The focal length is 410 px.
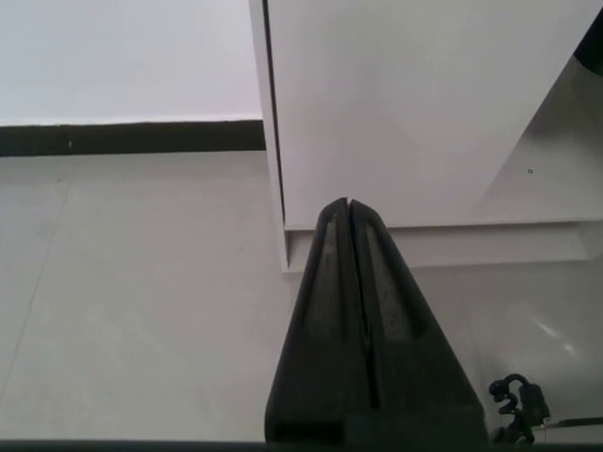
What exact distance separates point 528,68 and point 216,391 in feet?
1.526

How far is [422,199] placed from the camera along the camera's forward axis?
0.443 m

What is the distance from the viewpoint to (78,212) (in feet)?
2.072

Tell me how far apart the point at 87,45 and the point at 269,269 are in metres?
0.377

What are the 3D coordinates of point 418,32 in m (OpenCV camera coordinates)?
(0.081, -0.134, 0.284)

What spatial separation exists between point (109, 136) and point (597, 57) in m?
0.633

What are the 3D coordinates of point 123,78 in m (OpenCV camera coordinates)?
(-0.247, -0.205, 0.580)

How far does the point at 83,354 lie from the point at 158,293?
11.5 cm

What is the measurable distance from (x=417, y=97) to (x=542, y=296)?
15.82 inches

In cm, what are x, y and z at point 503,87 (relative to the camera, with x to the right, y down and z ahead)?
(16.1, -11.1, 32.5)

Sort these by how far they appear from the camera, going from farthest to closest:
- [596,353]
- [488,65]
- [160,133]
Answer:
1. [160,133]
2. [596,353]
3. [488,65]

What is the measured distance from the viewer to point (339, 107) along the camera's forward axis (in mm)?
335

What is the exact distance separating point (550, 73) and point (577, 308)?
0.392m

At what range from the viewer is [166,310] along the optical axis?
553 millimetres

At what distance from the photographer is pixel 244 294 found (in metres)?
0.568

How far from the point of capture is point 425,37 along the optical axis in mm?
287

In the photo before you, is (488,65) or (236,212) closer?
(488,65)

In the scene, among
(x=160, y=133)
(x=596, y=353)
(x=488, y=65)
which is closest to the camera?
(x=488, y=65)

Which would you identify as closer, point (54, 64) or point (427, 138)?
point (427, 138)

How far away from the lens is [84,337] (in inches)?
21.01

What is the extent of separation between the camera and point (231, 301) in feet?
1.845

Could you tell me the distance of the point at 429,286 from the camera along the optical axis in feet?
1.896

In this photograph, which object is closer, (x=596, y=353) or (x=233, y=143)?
(x=596, y=353)
